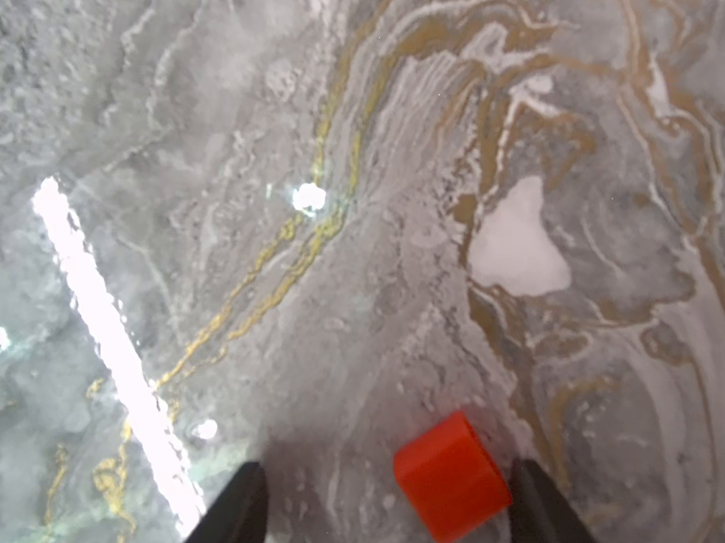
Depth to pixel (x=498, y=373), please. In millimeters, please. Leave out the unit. 98
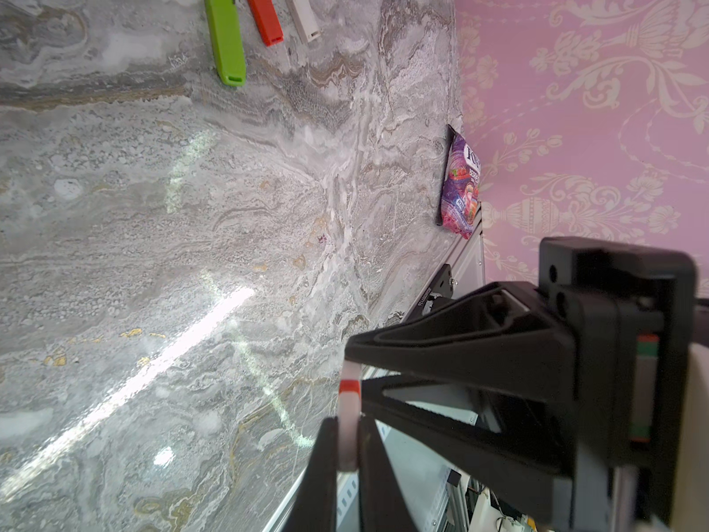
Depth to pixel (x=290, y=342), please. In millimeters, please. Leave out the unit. 284
